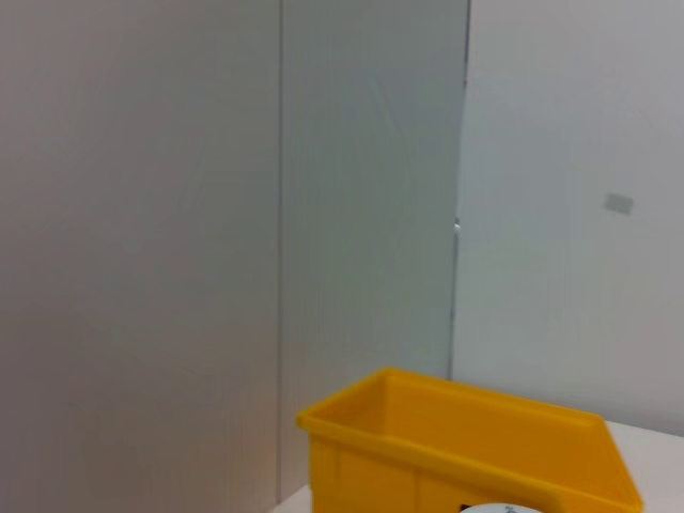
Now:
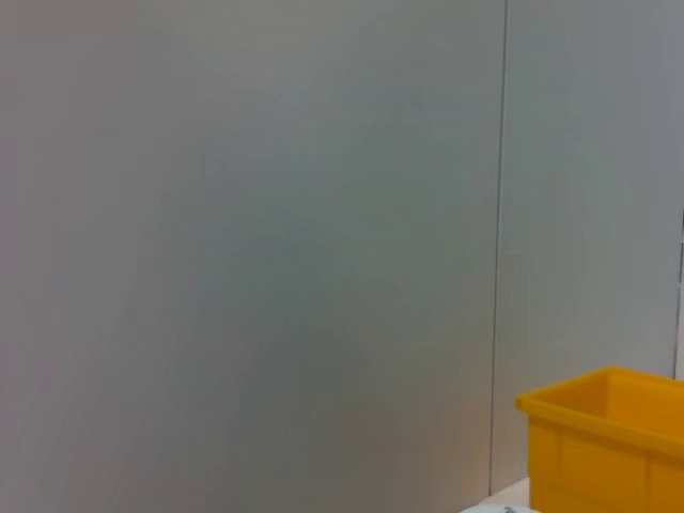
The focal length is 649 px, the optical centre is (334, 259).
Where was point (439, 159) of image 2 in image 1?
[216, 168]
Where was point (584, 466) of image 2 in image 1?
[360, 481]
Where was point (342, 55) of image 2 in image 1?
[92, 54]
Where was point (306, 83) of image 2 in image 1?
[45, 88]
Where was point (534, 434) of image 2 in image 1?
[315, 451]
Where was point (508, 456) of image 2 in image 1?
[295, 461]
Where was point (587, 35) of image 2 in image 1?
[369, 36]
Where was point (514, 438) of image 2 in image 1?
[302, 442]
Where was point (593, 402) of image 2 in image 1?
[373, 405]
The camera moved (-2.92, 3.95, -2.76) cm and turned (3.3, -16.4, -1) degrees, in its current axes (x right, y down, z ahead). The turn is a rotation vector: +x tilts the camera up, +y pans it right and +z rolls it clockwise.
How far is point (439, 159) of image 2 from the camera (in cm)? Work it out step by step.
Match in image 1: (216, 168)
Lens distortion: small
Without the rotation = (216, 168) rotated by (-3.3, 16.4, 1) degrees = (405, 206)
Shift in y = 206 − 159 = 47 px
Pixels from centre = 206 − 259 = -53 px
Depth = (focal length × move down − pixels from centre × move ahead) ÷ shift = (649 × 3.95 − (-53) × (-2.76)) ÷ 47 = (2563.55 − 146.28) ÷ 47 = 2417.27 ÷ 47 = 51.4 cm
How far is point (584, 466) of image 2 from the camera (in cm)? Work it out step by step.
Match in image 1: (360, 481)
Lens distortion: small
Without the rotation = (360, 481) rotated by (-3.3, 16.4, 1) degrees = (552, 540)
Shift in y = 540 − 466 = 74 px
Pixels from centre = 540 − 259 = 281 px
Depth = (focal length × move down − pixels from centre × move ahead) ÷ shift = (649 × 3.95 − 281 × (-2.76)) ÷ 74 = (2563.55 − (-775.56)) ÷ 74 = 3339.11 ÷ 74 = 45.1 cm
